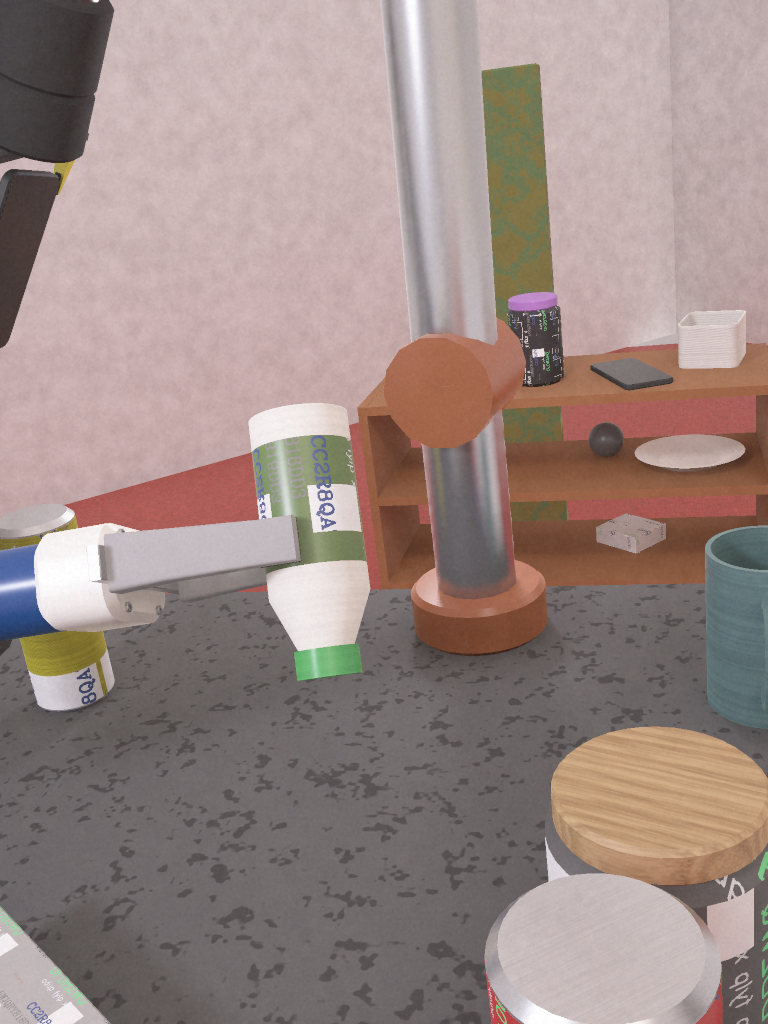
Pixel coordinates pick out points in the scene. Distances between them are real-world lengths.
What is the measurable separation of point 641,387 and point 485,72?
1.040m

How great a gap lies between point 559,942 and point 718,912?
8.0cm

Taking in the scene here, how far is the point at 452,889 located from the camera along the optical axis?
0.505 m

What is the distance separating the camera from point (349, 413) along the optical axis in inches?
165.83

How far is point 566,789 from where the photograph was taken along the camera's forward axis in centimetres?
38.6

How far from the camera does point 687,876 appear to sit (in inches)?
13.78

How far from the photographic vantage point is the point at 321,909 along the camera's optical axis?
0.503m

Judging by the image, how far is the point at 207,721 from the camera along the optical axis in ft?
2.226

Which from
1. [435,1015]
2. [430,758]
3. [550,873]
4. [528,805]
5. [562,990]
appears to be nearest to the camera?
[562,990]

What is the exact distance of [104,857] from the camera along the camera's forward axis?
560mm

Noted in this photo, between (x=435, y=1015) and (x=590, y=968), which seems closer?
(x=590, y=968)

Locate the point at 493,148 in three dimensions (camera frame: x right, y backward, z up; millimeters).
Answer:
(233, -2247, 773)

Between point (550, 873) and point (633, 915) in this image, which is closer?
point (633, 915)

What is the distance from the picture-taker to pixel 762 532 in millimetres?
620

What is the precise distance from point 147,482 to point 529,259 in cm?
196.7

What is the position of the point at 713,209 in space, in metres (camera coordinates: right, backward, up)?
(1.451, -4.654, 1.332)

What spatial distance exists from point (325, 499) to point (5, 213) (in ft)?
1.397

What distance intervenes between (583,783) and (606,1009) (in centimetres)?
11.5

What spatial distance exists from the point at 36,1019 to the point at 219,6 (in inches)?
145.96

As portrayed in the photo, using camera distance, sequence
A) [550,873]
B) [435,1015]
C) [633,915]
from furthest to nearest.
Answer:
[435,1015], [550,873], [633,915]

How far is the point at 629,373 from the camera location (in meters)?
1.534

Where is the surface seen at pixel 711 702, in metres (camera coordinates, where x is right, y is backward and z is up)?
(0.193, -0.623, -0.112)
